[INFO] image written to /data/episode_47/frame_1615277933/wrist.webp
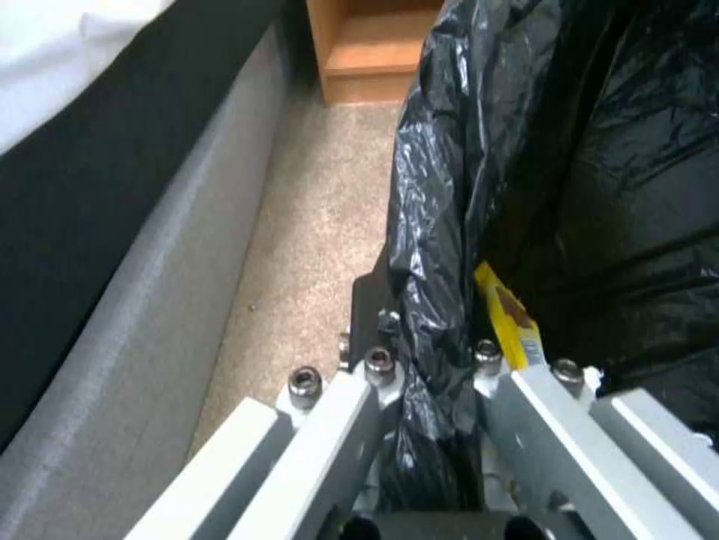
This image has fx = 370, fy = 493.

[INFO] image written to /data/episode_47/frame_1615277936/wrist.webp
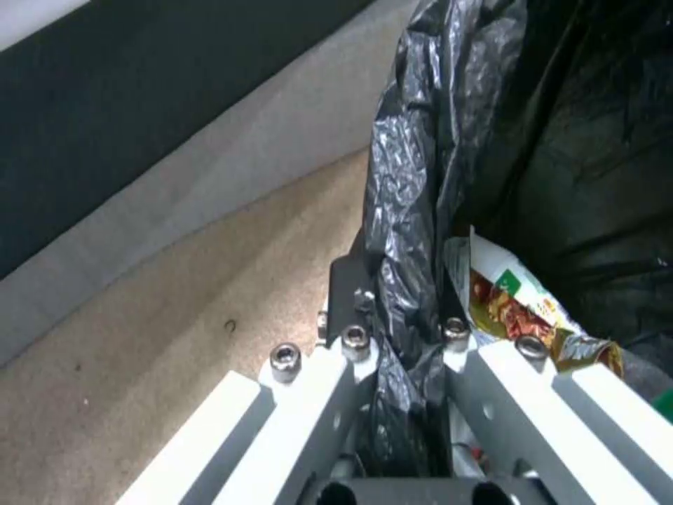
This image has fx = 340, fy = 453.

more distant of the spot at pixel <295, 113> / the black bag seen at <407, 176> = the spot at pixel <295, 113>
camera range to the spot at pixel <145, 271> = 20.4 in
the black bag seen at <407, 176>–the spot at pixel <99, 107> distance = 9.8 in
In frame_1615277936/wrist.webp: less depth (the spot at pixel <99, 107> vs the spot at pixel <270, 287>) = the spot at pixel <99, 107>
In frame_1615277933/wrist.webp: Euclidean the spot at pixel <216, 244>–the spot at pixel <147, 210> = 4.7 in
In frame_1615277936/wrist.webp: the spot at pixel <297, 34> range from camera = 13.4 in
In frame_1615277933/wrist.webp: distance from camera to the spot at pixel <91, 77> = 12.5 in
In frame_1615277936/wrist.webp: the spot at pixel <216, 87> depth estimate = 12.0 in
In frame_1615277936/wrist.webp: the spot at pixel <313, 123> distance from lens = 17.3 in
